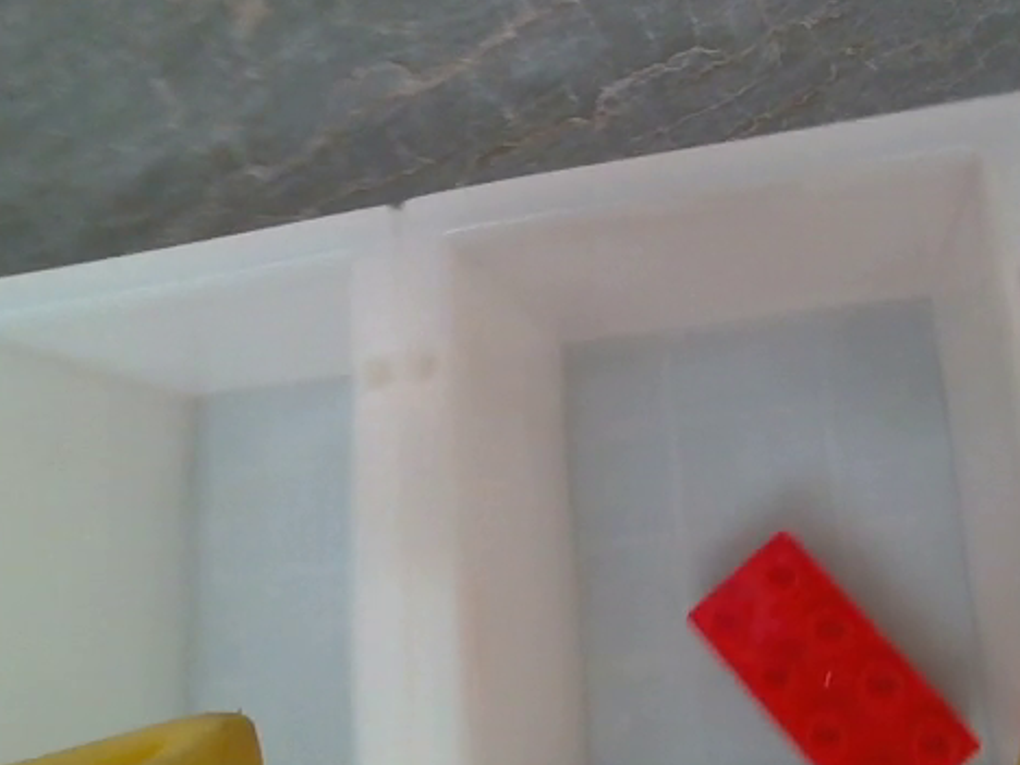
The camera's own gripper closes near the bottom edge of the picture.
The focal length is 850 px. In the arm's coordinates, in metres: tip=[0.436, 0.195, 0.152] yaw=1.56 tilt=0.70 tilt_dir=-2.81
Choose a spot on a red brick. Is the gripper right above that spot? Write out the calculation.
Red brick: pixel (833, 681)
Where the gripper would land: (769, 678)
Gap right in the image ≈ 0.014 m
Gap up in the image ≈ -0.001 m
Image right, in the arm's axes = (cos(yaw), sin(yaw)) = (cos(1.56), sin(1.56)) = (0.011, 1.000)
Image up, in the arm's axes = (-sin(yaw), cos(yaw)) = (-1.000, 0.011)
Move = gap right × image right + gap up × image up = 0.014 × (0.011, 1.000) + (-0.001) × (-1.000, 0.011) = (0.001, 0.014) m
Target = tip + move = (0.436, 0.195) + (0.001, 0.014) = (0.437, 0.209) m
Distance to move = √(0.001² + 0.014²) = 0.014 m
Lined up (within 0.02 m)? 0.014 < 0.02, so yes
